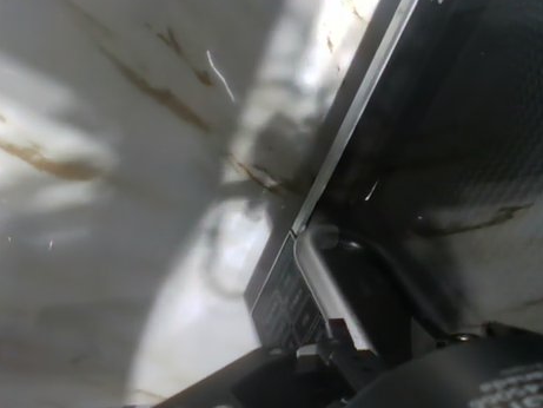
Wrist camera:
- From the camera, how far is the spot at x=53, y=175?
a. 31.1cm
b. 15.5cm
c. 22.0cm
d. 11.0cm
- a
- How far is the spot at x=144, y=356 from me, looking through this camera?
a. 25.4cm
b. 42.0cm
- b
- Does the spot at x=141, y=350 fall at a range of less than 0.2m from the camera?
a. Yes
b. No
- b
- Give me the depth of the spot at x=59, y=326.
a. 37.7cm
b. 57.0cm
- a
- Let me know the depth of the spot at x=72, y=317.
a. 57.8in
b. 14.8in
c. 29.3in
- b
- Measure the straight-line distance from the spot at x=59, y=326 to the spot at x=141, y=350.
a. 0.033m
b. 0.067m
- b
